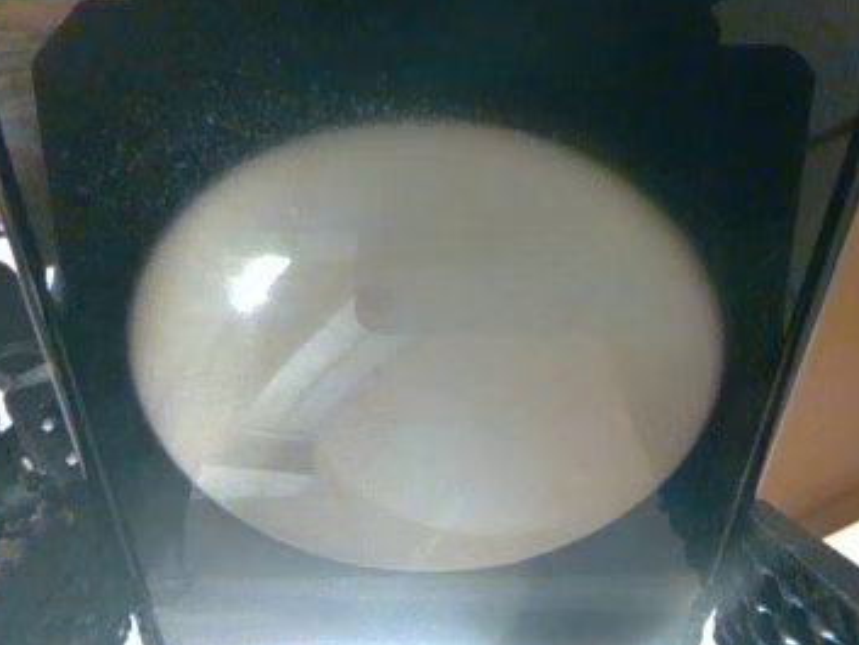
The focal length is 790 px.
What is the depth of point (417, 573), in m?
0.089
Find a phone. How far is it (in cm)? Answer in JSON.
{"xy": [436, 305], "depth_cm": 7.1}
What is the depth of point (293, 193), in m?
0.066
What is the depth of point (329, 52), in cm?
6.1
